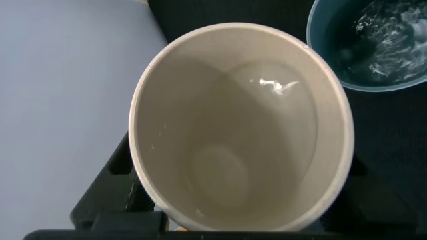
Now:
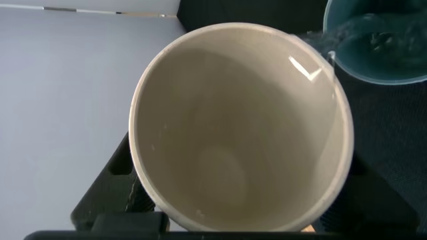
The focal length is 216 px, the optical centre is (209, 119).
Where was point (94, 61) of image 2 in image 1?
[40, 28]
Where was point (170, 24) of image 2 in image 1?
[139, 8]
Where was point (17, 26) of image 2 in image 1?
out of view
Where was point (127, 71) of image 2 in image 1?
[82, 47]
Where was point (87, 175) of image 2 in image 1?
[9, 162]
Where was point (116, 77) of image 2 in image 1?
[67, 51]
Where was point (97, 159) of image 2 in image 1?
[27, 144]
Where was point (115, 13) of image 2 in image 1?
out of view
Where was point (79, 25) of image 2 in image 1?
out of view
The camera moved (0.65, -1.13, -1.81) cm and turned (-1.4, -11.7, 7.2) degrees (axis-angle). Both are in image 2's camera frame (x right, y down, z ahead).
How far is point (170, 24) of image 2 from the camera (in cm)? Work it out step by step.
Same point in image 1: (139, 8)
Lens distortion: small
Without the rotation = (139, 8) rotated by (1.4, 11.7, -7.2) degrees = (172, 14)
Parallax in y = 14 - 24 = -10 px
Pixels from centre = 14 - 119 = -105 px
Depth = (focal length * move down - pixels from centre * move ahead) / parallax = (216 * (-1.13) - (-105) * (-1.81)) / (-10) = (-244.08 - 190.05) / (-10) = -434.13 / (-10) = 43.4 cm
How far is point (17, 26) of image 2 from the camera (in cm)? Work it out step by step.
Same point in image 1: out of view, so can't triangulate
Estimated depth ~ 32.9 cm
